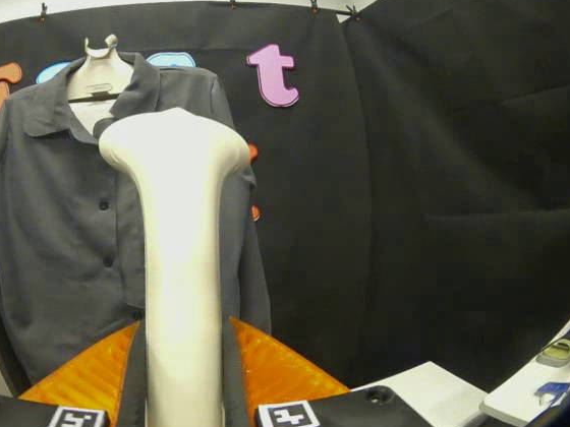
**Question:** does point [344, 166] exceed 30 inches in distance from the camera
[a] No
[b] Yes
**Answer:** b

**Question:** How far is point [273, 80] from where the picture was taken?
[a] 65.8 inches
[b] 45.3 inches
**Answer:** b

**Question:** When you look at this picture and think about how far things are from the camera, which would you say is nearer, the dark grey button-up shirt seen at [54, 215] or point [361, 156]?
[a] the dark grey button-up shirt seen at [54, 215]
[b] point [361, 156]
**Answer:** a

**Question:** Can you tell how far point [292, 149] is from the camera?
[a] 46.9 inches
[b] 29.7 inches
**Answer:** a

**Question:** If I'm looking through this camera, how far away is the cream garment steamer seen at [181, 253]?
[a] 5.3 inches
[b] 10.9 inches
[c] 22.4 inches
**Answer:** a

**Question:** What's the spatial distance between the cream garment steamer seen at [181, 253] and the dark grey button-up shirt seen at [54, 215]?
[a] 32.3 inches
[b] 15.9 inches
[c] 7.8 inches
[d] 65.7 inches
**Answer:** b

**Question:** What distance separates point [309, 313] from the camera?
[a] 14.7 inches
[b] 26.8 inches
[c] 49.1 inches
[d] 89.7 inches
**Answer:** c

